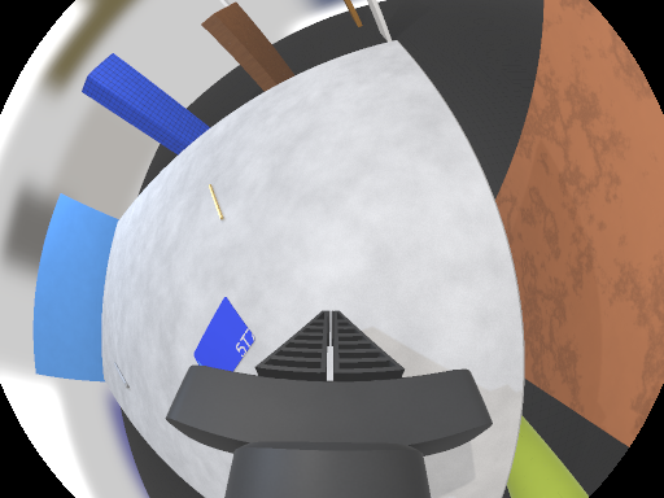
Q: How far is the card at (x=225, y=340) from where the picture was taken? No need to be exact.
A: 172 mm
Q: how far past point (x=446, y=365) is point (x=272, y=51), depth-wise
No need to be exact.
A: 1141 mm
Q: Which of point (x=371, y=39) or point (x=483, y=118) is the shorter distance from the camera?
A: point (x=483, y=118)
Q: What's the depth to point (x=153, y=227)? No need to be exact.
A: 326 mm
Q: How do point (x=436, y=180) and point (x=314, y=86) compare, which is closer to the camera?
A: point (x=436, y=180)
